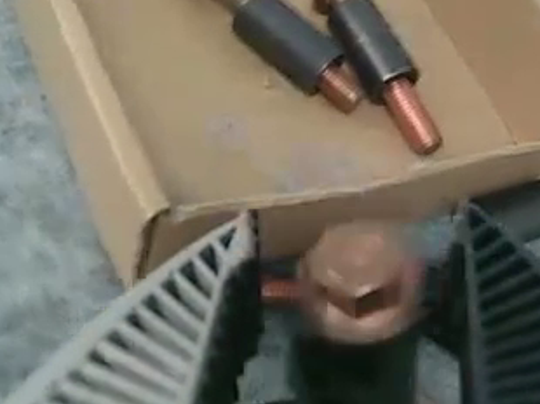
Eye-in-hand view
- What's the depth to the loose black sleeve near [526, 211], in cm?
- 21.6 cm, roughly.
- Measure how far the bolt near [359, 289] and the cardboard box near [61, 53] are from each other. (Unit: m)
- Somewhere around 0.101 m.
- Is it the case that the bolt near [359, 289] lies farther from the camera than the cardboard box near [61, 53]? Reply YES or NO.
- NO
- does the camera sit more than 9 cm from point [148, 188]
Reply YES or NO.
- YES
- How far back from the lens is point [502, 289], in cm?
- It's about 10.7 cm away.
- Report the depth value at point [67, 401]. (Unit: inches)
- The depth is 3.6 in.
